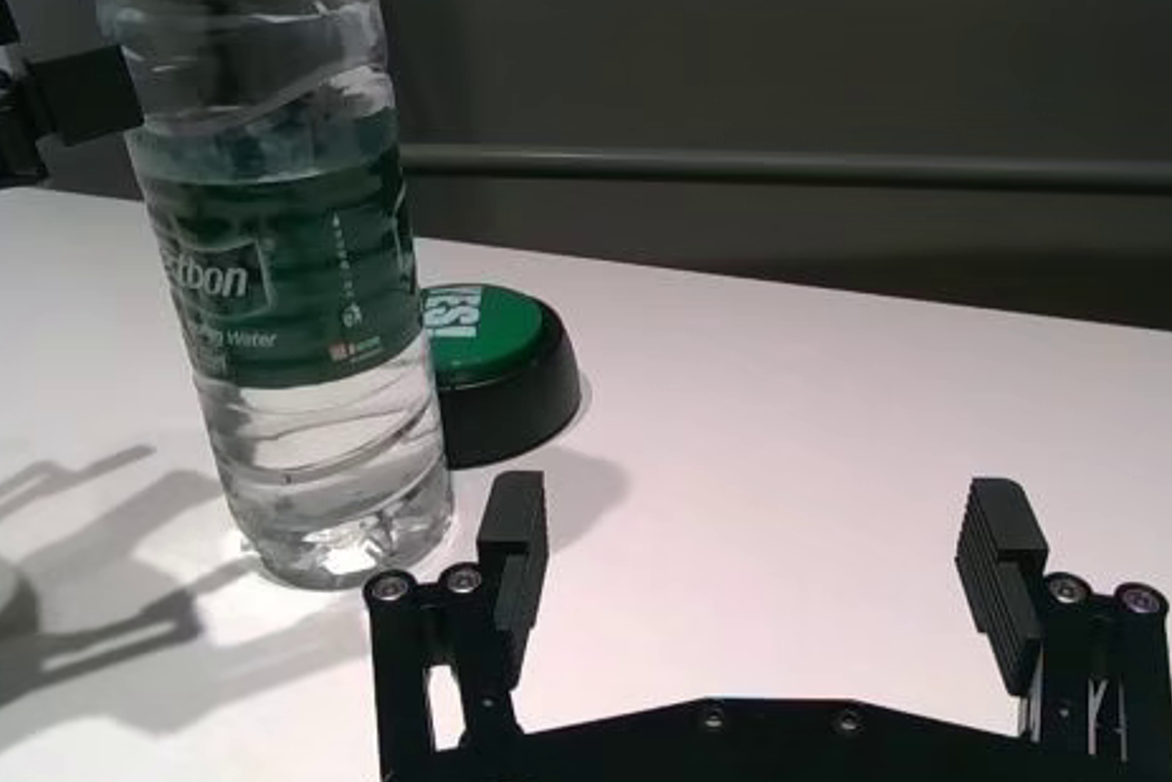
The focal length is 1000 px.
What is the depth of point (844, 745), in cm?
10.8
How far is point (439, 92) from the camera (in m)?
0.939
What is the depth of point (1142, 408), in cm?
37.5
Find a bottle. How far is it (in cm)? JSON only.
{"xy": [282, 193], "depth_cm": 22.7}
